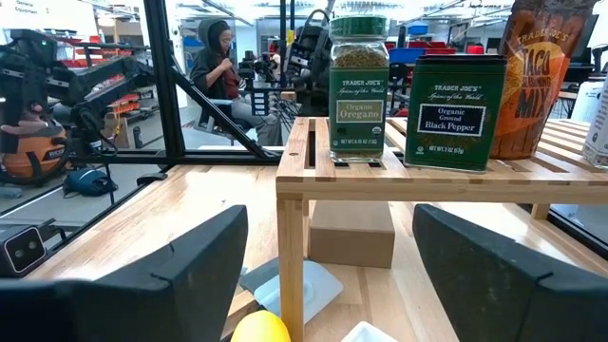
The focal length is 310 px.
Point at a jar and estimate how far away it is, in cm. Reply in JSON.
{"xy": [358, 86], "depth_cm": 22.4}
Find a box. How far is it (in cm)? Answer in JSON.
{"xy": [455, 109], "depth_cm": 22.2}
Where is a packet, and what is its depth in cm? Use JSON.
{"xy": [537, 76], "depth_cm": 24.0}
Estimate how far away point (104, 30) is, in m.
3.801
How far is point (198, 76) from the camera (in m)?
2.204
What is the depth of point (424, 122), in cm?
23.6
